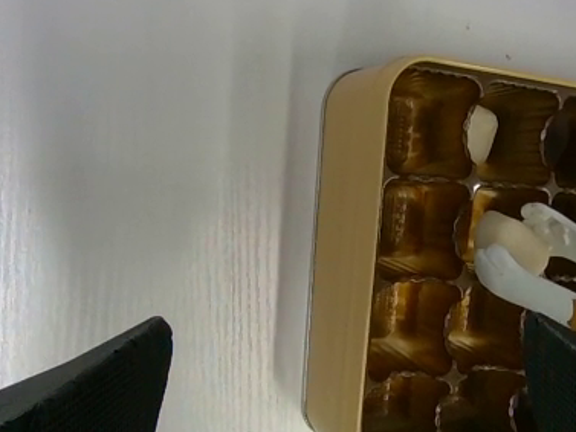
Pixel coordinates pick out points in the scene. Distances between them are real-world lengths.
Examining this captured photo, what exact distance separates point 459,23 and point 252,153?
12.5 centimetres

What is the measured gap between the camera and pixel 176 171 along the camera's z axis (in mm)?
259

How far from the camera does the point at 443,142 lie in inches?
10.36

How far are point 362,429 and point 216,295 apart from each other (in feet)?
0.29

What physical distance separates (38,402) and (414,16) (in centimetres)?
25.1

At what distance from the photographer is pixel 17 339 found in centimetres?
24.5

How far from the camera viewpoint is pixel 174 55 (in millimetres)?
254

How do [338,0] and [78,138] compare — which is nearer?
[78,138]

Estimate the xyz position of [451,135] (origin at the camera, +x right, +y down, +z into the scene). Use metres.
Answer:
(0.072, -0.036, 0.260)

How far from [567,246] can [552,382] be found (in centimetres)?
13.5

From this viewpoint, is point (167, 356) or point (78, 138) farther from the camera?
point (78, 138)

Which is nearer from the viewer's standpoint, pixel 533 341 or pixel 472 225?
pixel 533 341

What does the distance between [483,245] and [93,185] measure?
0.16 meters

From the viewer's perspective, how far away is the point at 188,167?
26.1 centimetres

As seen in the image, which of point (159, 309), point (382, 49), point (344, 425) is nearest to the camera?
point (344, 425)

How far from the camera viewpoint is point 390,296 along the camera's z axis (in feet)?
0.87

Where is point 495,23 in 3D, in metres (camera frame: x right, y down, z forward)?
(0.107, -0.099, 0.304)

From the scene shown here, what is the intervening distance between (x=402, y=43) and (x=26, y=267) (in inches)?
7.59

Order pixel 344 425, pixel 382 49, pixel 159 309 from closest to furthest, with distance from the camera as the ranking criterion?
pixel 344 425 < pixel 159 309 < pixel 382 49

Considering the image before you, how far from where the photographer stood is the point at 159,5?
0.820 feet

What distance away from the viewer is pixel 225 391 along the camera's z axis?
277mm

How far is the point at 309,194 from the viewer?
0.28 m

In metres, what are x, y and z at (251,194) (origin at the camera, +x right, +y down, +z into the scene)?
(-0.016, -0.009, 0.271)
